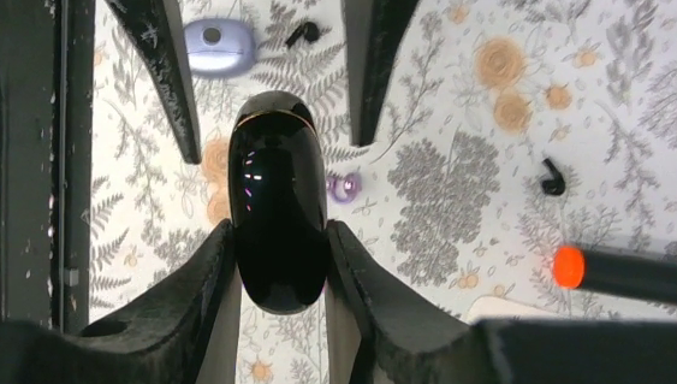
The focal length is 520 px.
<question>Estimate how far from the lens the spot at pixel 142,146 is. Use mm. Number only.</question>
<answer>423</answer>
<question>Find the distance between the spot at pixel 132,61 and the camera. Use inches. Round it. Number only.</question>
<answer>16</answer>
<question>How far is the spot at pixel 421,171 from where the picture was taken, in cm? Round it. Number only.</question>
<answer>44</answer>
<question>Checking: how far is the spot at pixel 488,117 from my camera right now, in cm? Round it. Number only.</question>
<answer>44</answer>
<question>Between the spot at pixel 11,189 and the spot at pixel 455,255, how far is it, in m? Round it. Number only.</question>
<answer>0.38</answer>
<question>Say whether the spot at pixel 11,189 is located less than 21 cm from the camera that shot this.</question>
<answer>Nope</answer>
